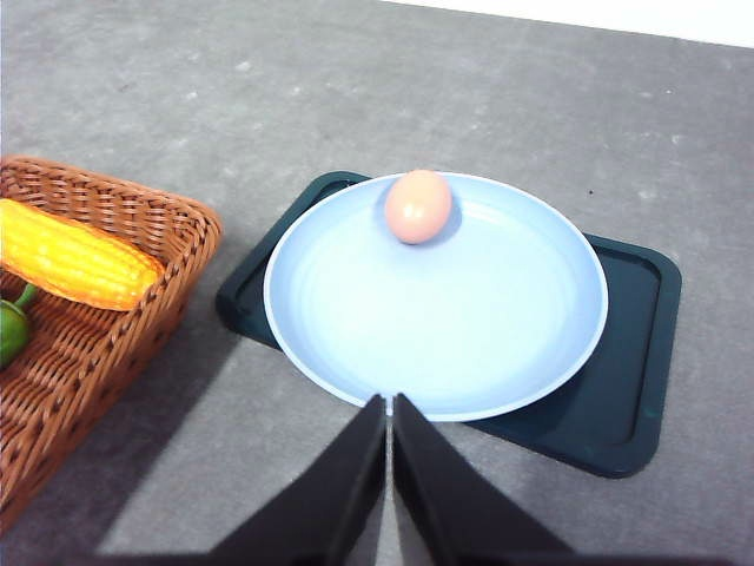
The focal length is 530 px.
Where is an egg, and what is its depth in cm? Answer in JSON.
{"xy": [417, 205], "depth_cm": 34.2}
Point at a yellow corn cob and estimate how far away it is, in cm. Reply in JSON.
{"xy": [66, 256], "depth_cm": 31.0}
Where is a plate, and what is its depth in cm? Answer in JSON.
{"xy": [473, 321], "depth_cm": 32.2}
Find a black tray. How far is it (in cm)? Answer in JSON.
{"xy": [597, 425], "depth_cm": 27.8}
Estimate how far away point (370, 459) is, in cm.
9.0
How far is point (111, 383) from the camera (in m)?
0.28
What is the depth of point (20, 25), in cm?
66.5
